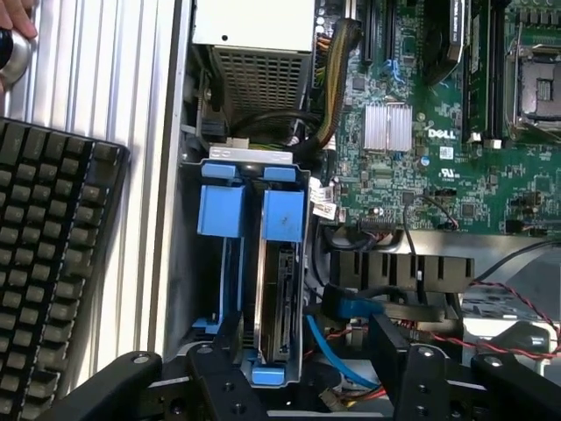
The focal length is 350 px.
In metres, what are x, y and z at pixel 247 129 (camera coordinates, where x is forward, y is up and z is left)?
(0.253, 0.062, 0.024)

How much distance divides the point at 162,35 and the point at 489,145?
33.8 centimetres

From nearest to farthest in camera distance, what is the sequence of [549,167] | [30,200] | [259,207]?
[259,207] < [30,200] < [549,167]

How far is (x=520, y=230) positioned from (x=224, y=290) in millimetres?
276

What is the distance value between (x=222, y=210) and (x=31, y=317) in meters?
0.236

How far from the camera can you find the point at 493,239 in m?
0.335

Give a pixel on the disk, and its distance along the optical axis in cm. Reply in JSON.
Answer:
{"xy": [280, 299], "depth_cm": 18.7}

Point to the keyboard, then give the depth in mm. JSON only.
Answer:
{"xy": [53, 264], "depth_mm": 308}

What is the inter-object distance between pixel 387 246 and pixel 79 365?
0.321 m

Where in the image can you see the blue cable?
(330, 353)

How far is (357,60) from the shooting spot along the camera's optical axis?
0.332 m

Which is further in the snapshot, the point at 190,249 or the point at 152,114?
the point at 152,114

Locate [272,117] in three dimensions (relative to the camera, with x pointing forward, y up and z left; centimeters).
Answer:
(24.4, 6.9, 0.6)

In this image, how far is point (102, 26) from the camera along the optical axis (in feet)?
1.150

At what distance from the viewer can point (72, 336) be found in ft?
1.029

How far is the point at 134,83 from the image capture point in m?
0.348

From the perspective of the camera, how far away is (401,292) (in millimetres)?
245

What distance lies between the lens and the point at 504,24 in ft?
1.088

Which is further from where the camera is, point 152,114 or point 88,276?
point 152,114

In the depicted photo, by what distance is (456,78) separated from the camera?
334mm
